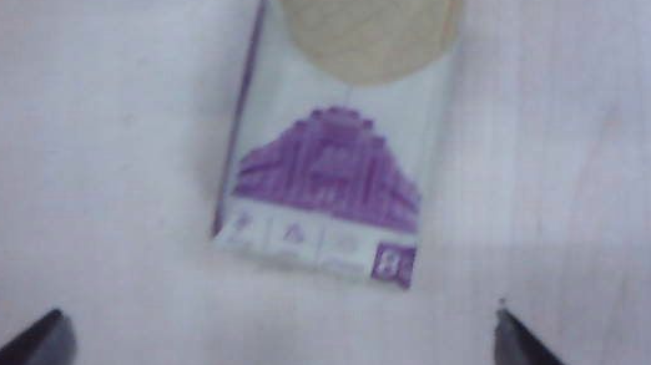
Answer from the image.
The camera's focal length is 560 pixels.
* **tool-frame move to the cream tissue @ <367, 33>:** 1.7 cm right / 2.7 cm up / 6.6 cm forward.
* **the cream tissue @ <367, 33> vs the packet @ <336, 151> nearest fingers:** The packet.
